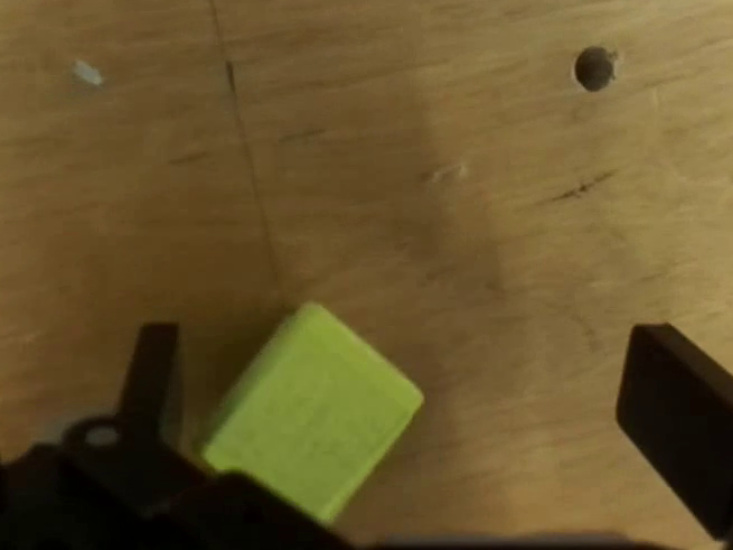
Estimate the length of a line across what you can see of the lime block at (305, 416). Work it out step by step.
True size ~ 2.9 cm
Opposite edges: (245, 369), (374, 470)
Size in pixels = sqrt((374 - 245)**2 + (470 - 369)**2) = 164 px
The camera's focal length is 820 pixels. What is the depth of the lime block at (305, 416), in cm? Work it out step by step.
Distance from the camera = focal length * true size / size in pixels = 820 * 2.9 / 164 = 14.5 cm
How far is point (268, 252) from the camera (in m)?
0.17
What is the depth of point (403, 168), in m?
0.17
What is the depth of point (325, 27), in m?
0.17
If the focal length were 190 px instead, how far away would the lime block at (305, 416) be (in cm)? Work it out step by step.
Distance from the camera = focal length * true size / size in pixels = 190 * 2.9 / 164 = 3.4 cm
